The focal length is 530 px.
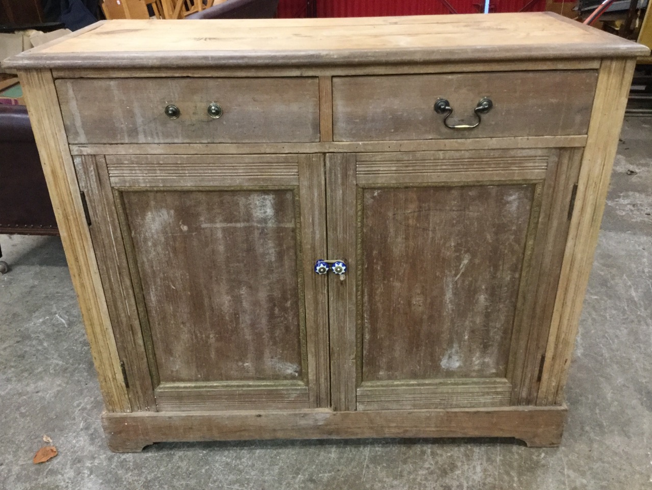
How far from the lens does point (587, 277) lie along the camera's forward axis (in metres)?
1.27

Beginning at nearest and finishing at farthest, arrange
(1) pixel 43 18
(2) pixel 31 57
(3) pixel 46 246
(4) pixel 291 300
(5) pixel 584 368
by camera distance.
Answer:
(2) pixel 31 57, (4) pixel 291 300, (5) pixel 584 368, (3) pixel 46 246, (1) pixel 43 18

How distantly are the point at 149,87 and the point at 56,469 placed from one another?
3.56 feet

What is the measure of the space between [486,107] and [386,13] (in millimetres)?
4513

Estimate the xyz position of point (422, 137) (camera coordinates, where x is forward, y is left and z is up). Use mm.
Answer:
(1112, -204, 226)

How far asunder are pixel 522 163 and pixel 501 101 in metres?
0.15

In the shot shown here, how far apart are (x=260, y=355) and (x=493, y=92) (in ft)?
2.77

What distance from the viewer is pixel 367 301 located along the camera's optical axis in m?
1.31

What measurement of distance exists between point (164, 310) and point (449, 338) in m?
0.72

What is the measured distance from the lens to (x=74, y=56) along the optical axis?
3.42 ft

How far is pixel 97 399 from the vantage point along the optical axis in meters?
1.70

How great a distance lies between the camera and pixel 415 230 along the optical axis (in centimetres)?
122

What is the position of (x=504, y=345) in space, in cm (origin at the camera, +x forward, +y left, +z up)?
(136, -46, -26)

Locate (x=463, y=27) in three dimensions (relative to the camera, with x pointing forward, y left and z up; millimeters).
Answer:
(1274, -333, 524)

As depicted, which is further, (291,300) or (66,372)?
(66,372)

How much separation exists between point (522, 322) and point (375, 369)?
393mm

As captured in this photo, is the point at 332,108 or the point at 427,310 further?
the point at 427,310

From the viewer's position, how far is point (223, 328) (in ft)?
4.42

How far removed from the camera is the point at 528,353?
1359 mm

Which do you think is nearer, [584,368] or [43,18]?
[584,368]

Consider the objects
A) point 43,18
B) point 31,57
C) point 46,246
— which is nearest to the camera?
point 31,57

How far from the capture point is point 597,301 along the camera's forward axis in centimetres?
209

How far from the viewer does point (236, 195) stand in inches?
46.6
